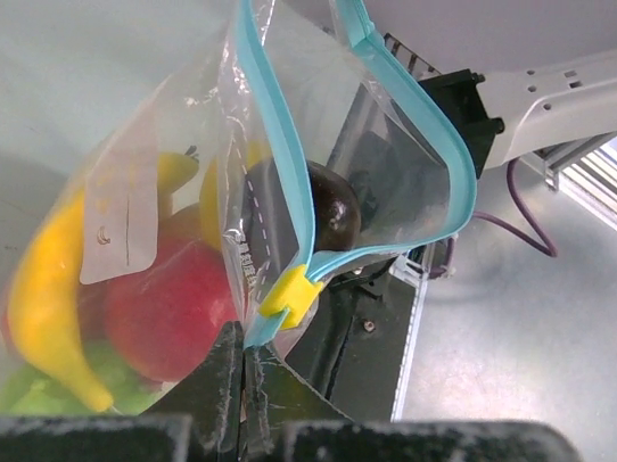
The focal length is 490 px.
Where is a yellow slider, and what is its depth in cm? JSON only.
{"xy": [290, 291], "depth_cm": 12.0}
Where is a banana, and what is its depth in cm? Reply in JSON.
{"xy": [49, 296], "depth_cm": 22.7}
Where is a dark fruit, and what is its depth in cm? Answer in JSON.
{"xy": [336, 205], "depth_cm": 22.6}
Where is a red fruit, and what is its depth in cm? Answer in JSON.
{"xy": [170, 308], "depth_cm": 21.6}
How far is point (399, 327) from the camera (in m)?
0.446
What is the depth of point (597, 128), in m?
0.374
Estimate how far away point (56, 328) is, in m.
0.225
